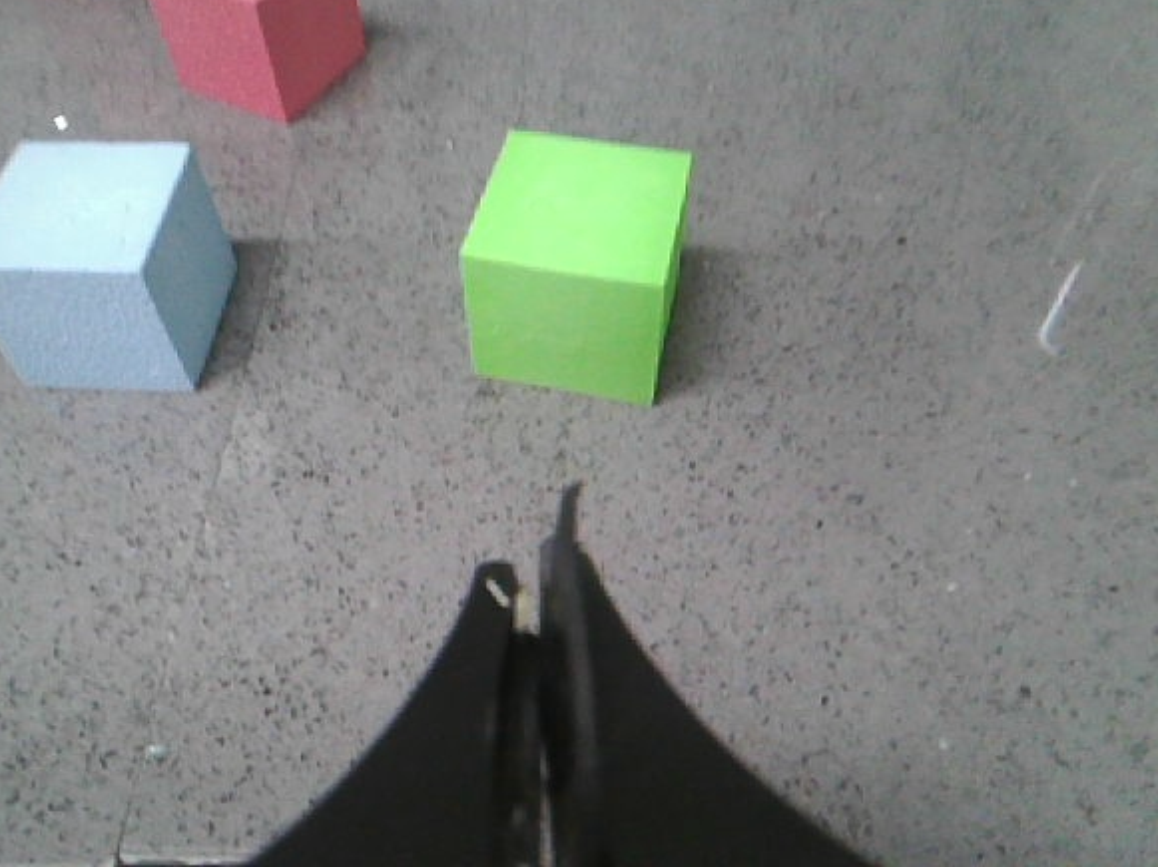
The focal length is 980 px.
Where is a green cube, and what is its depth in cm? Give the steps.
Location: (575, 240)
Endpoints: (547, 385), (591, 140)
Span in pixels = √((591 - 547)² + (385 - 140)²) = 249 px
True span ≈ 8.1 cm
Distance = focal length · true span / span in pixels = 980 · 8.1 / 249 = 31.9 cm
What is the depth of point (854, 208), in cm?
38.0
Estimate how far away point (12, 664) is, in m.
0.275
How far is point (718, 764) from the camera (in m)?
0.073
